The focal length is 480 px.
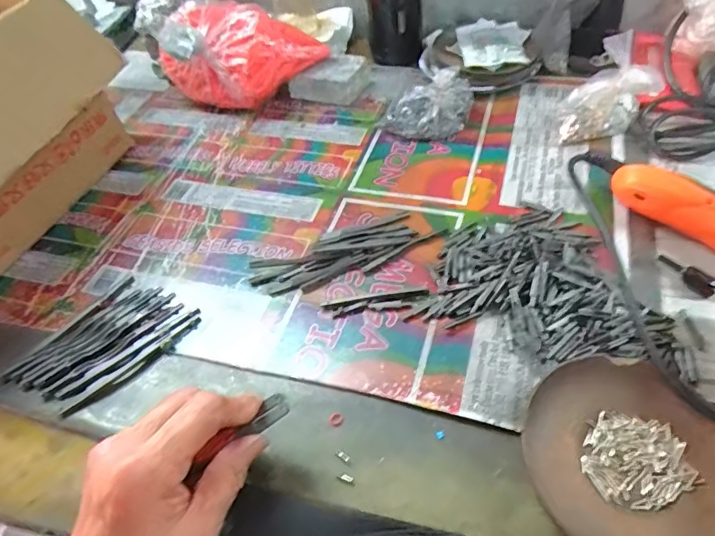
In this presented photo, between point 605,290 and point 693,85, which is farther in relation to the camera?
point 693,85

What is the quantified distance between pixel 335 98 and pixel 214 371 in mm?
336

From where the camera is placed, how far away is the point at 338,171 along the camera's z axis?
0.46m

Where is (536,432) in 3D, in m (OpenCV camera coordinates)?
(0.098, 0.090, 0.257)

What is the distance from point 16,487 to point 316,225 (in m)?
0.26

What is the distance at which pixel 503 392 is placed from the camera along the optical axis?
11.53 inches

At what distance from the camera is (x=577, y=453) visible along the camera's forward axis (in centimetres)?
25.5

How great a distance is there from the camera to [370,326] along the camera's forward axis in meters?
0.34

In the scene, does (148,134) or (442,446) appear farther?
(148,134)

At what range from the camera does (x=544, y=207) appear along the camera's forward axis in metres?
0.40

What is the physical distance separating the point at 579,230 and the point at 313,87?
0.33 metres

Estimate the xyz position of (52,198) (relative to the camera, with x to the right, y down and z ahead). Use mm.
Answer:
(-266, -61, 440)

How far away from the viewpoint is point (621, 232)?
37.0 centimetres

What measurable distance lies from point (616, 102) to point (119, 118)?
19.67 inches

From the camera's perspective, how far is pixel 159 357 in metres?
0.34

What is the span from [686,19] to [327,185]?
16.36 inches

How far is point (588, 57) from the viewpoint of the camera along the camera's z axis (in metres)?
0.54

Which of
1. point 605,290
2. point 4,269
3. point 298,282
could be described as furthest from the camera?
point 4,269

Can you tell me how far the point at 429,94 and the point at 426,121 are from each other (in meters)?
0.03

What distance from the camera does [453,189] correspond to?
1.409 feet

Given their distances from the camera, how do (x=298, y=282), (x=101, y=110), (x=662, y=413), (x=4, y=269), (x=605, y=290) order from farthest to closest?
(x=101, y=110), (x=4, y=269), (x=298, y=282), (x=605, y=290), (x=662, y=413)

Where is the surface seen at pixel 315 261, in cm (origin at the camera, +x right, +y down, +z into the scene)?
(-3.2, -0.5, 37.9)

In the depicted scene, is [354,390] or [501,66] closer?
[354,390]
